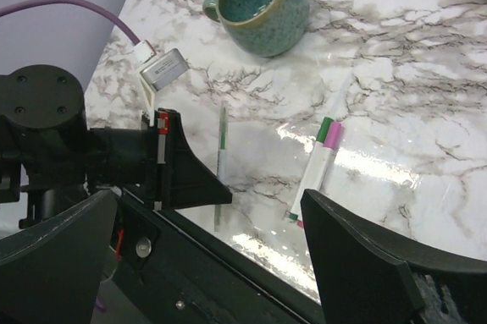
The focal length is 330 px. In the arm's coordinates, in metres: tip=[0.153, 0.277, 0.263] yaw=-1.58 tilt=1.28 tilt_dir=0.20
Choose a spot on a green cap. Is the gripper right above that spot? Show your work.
Green cap: at (326, 122)
Where the gripper would land: (349, 240)
Gap right in the image ~ -0.005 m
Gap up in the image ~ 0.131 m
Image right, in the arm's axes = (cos(yaw), sin(yaw)) = (cos(-1.58), sin(-1.58)) = (-0.009, -1.000)
Image up, in the arm's axes = (-sin(yaw), cos(yaw)) = (1.000, -0.009)
Move = gap right * image right + gap up * image up = -0.005 * (-0.009, -1.000) + 0.131 * (1.000, -0.009) = (0.131, 0.004) m
Target = tip + move = (0.153, 0.277) + (0.131, 0.004) = (0.284, 0.281) m
Length of the move = sqrt(0.131**2 + 0.004**2) = 0.131 m
Lined up (within 0.02 m)? 0.131 >= 0.02, so no
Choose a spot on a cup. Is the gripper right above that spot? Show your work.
Cup: at (278, 23)
Where the gripper would land: (349, 240)
Gap right in the image ~ -0.030 m
Gap up in the image ~ 0.240 m
Image right, in the arm's axes = (cos(yaw), sin(yaw)) = (cos(-1.58), sin(-1.58)) = (-0.009, -1.000)
Image up, in the arm's axes = (-sin(yaw), cos(yaw)) = (1.000, -0.009)
Move = gap right * image right + gap up * image up = -0.030 * (-0.009, -1.000) + 0.240 * (1.000, -0.009) = (0.240, 0.028) m
Target = tip + move = (0.153, 0.277) + (0.240, 0.028) = (0.393, 0.305) m
Length of the move = sqrt(0.240**2 + 0.028**2) = 0.242 m
Lined up (within 0.02 m)? 0.242 >= 0.02, so no
